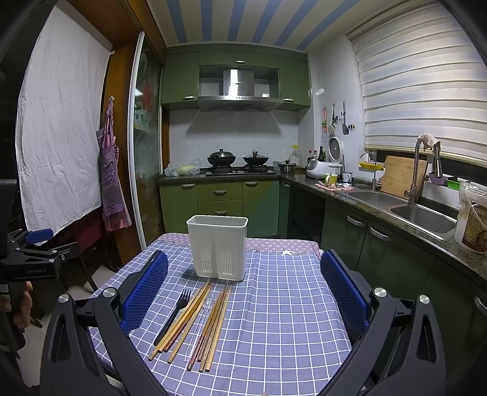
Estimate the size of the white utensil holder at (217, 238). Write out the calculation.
Physical size ~ 13.9 cm
Edge pixels: (190, 246), (246, 249)
Size in pixels = sqrt((246 - 190)**2 + (249 - 246)**2) = 56 px
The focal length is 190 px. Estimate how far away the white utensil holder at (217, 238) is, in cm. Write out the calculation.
Depth = focal length * physical size / size in pixels = 190 * 13.9 / 56 = 47.2 cm
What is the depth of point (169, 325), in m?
0.299
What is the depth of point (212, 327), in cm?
30.8
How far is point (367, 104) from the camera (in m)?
1.240
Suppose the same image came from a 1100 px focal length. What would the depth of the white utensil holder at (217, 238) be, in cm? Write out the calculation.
Depth = focal length * physical size / size in pixels = 1100 * 13.9 / 56 = 273.0 cm
